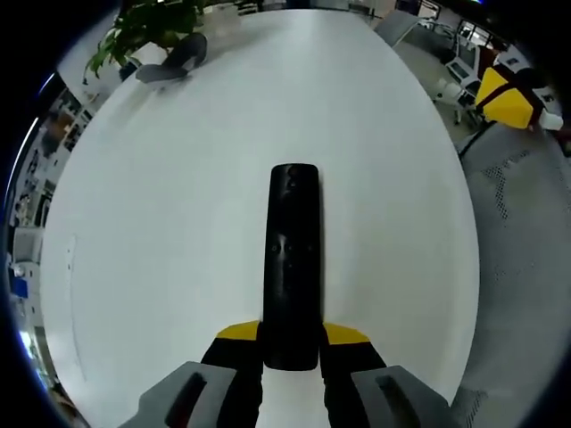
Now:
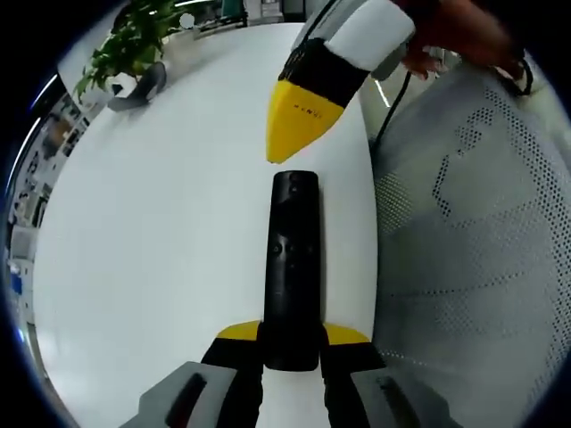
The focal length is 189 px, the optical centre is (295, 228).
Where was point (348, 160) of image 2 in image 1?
[448, 164]
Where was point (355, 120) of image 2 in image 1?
[440, 126]
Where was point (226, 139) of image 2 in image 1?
[341, 123]
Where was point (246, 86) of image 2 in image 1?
[327, 70]
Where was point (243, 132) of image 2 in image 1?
[356, 119]
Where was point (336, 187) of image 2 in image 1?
[448, 188]
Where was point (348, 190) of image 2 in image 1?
[455, 191]
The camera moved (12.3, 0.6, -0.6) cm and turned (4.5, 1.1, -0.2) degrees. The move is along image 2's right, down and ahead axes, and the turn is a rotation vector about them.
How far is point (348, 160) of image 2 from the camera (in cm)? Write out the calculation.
Same point in image 1: (448, 164)
Lens distortion: too large to triangulate
Depth ~ 17.0 cm
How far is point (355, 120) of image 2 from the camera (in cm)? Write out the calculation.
Same point in image 1: (440, 126)
Lens distortion: too large to triangulate
Depth ~ 19.2 cm
